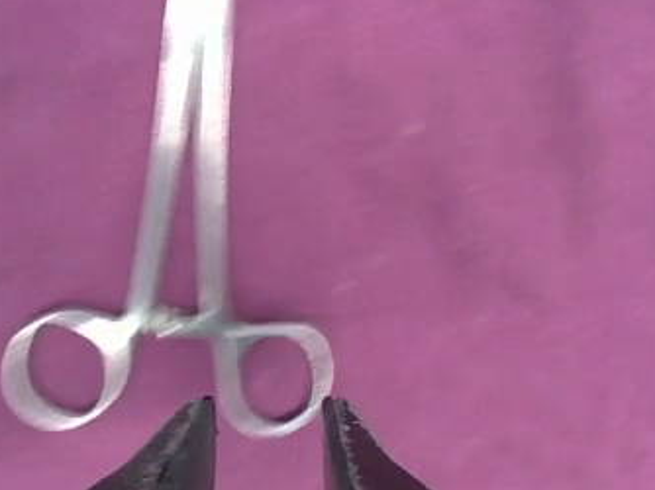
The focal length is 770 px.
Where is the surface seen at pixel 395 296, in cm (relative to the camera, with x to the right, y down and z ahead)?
(1.5, 1.2, 17.2)

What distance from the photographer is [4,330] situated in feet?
0.53

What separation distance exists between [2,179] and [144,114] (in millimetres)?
31

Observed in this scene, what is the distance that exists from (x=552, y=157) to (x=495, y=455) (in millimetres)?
77

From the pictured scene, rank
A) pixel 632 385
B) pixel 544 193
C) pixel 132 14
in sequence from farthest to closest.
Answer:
pixel 632 385 → pixel 544 193 → pixel 132 14

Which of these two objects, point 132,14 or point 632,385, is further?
point 632,385

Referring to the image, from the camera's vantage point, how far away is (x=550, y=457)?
19.5 cm

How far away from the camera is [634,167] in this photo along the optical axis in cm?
17.1

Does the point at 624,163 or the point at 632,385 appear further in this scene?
the point at 632,385

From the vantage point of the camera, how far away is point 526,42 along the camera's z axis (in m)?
0.16

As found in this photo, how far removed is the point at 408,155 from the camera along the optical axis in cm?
16.2

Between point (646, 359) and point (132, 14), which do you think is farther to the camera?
point (646, 359)

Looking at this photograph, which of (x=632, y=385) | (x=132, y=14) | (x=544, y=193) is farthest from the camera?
(x=632, y=385)

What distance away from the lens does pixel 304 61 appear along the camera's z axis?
15.2cm

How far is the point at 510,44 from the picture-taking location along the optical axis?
157mm

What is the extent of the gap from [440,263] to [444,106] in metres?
0.04

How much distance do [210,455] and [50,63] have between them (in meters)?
0.08

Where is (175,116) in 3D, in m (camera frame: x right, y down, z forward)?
(-0.030, -0.025, 0.151)

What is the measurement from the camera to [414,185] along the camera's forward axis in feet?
0.54

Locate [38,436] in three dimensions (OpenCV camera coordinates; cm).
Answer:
(-6.5, 4.3, 16.9)

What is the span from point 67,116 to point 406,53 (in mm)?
68

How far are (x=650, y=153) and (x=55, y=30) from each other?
12.6 cm

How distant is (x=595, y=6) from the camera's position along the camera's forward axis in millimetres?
157
